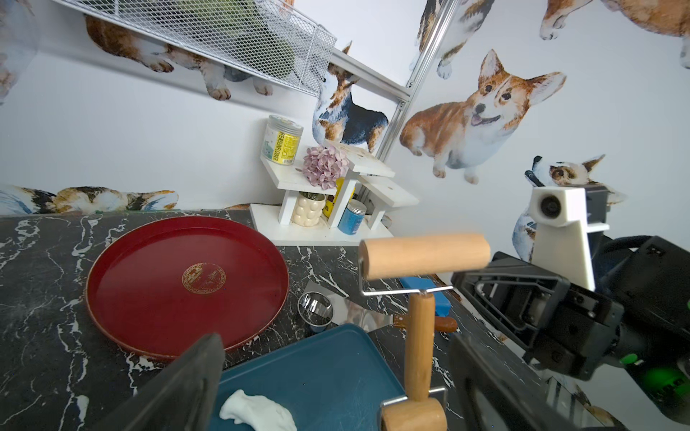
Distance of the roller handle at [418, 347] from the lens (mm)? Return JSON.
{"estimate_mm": 201}
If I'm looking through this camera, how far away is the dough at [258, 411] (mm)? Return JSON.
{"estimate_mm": 296}
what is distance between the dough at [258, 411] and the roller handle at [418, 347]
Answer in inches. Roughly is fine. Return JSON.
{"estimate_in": 9}
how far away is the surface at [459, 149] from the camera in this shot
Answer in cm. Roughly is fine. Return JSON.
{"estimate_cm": 73}
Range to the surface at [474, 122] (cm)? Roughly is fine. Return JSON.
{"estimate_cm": 70}
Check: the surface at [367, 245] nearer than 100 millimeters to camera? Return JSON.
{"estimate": false}
